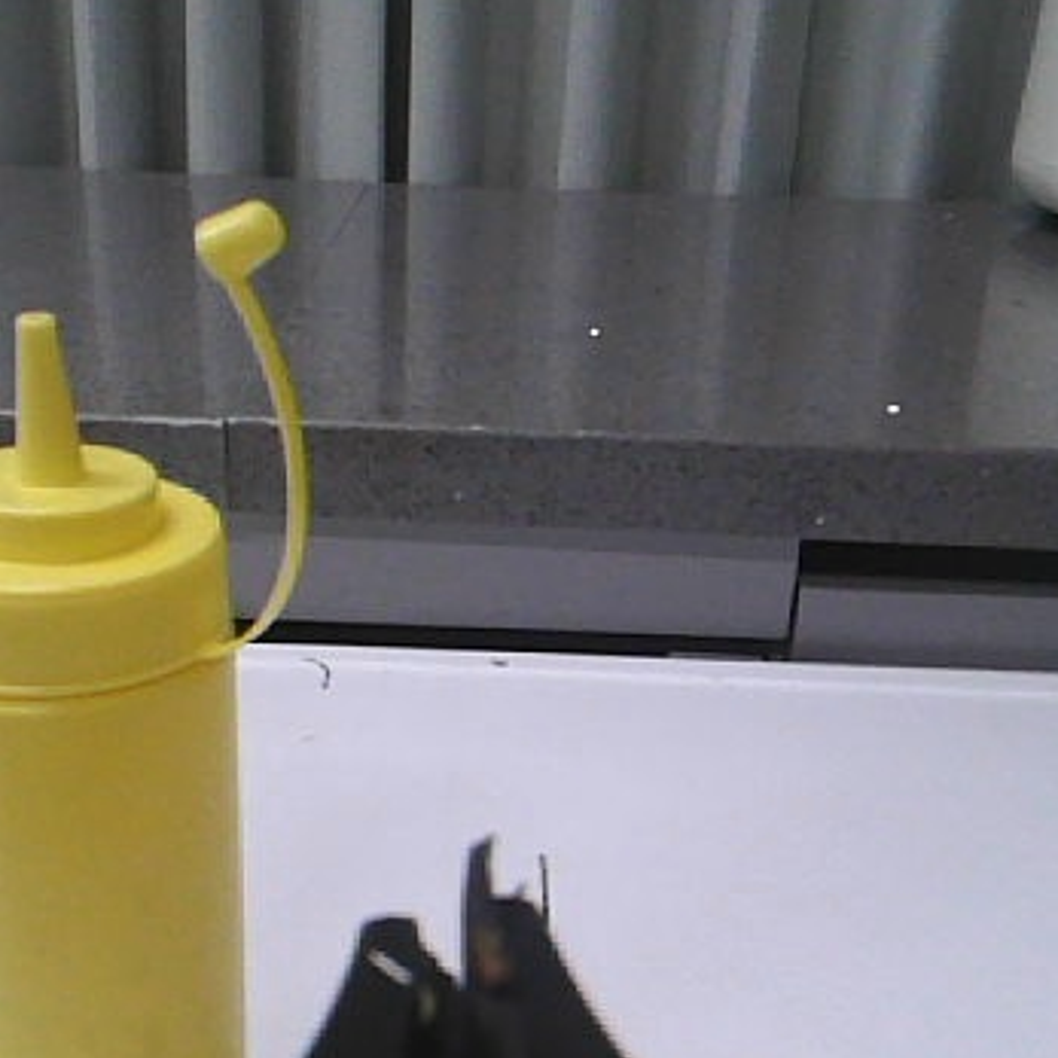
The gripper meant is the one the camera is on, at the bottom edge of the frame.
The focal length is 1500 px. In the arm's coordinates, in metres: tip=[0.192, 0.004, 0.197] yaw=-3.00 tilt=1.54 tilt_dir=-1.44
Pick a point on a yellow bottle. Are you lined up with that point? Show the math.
Yellow bottle: at (59, 605)
Where the gripper would land if lowered straight down: below the image
Gap right in the image ≈ -0.064 m
Gap up in the image ≈ 0.136 m
Image right, in the arm's axes = (cos(yaw), sin(yaw)) = (cos(-3.00), sin(-3.00)) = (-0.990, -0.141)
Image up, in the arm's axes = (-sin(yaw), cos(yaw)) = (0.141, -0.990)
Move = gap right · image right + gap up · image up = -0.064 · (-0.990, -0.141) + 0.136 · (0.141, -0.990) = (0.083, -0.126) m
Goal = tip + move = (0.192, 0.004) + (0.083, -0.126) = (0.275, -0.122) m
Distance to move = √(0.083² + (-0.126)²) = 0.151 m
Lined up (within 0.02 m)? 0.151 ≥ 0.02, so no
